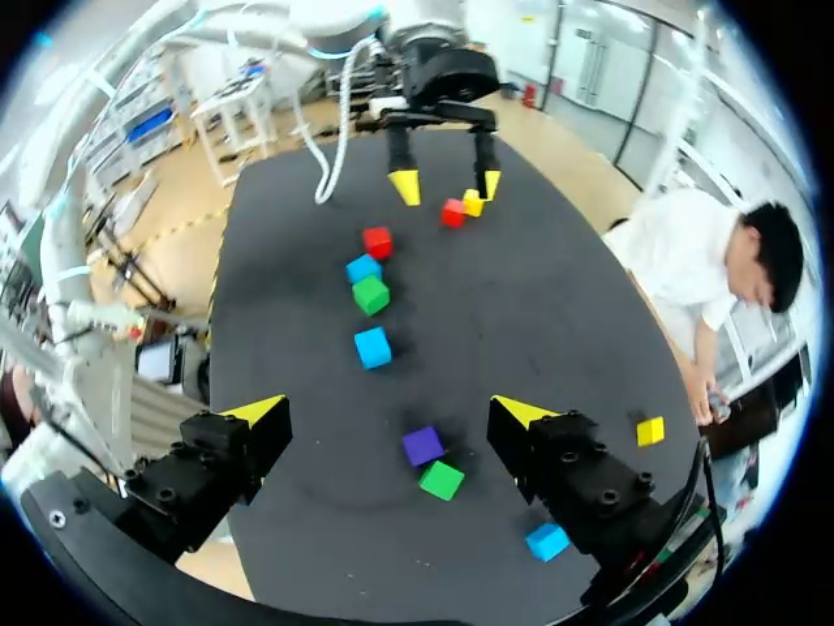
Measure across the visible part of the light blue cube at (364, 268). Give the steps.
Real size ≈ 4.1 cm
Endpoints: (347, 271), (381, 266)
Apparent size = sqrt((381 - 347)^2 + (271 - 266)^2) = 34 px
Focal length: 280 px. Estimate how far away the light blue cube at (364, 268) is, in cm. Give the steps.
Distance = focal length * real size / apparent size = 280 * 4.1 / 34 = 33.8 cm
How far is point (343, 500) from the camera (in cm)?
21.2
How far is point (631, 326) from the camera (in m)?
0.317
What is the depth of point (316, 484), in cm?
21.9
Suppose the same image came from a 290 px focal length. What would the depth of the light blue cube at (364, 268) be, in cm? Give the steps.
Distance = focal length * real size / apparent size = 290 * 4.1 / 34 = 35.0 cm
